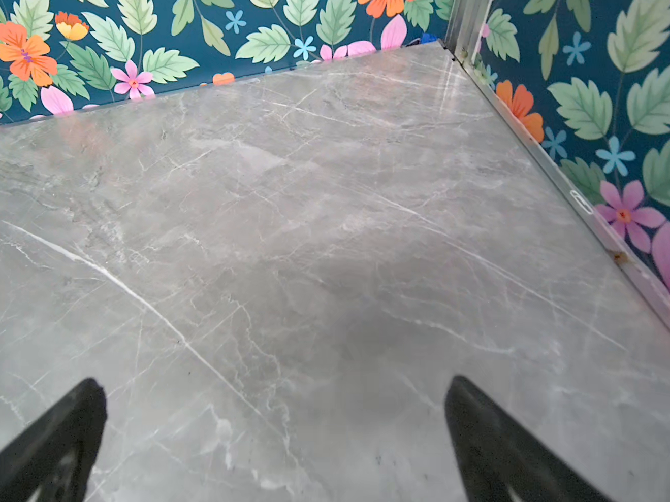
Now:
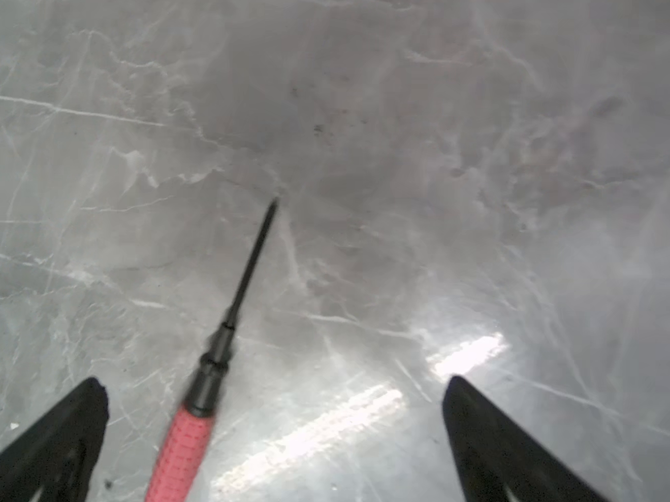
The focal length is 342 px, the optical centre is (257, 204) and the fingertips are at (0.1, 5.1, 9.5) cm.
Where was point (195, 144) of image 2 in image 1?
[278, 450]
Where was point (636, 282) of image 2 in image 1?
out of view
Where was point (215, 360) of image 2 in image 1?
out of view
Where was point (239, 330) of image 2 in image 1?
out of view
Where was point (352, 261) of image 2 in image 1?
out of view
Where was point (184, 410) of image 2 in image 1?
out of view
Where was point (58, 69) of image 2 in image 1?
[203, 316]
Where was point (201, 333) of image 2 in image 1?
out of view
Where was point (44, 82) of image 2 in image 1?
[189, 319]
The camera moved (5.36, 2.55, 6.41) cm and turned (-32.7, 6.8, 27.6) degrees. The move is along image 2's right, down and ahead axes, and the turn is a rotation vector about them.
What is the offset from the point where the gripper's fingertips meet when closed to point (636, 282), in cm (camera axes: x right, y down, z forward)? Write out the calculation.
Match in image 1: out of view, so can't triangulate
Estimated depth ≈ 14.2 cm
Right of the camera ≈ 15.8 cm
Down from the camera ≈ 3.0 cm
From the fingertips = (right, down, depth) - fingertips = (15.8, 3.0, 14.2) - (0.1, 5.1, 9.5) = (15.7, -2.1, 4.7) cm
Between the fingers? no
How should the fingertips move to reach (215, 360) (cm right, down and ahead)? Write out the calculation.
Match in image 1: out of view, so can't triangulate
Estimated depth ≈ 17.6 cm
Right of the camera ≈ -2.2 cm
Down from the camera ≈ 7.5 cm
From the fingertips = (right, down, depth) - fingertips = (-2.2, 7.5, 17.6) - (0.1, 5.1, 9.5) = (-2.3, 2.4, 8.1) cm
Between the fingers? no
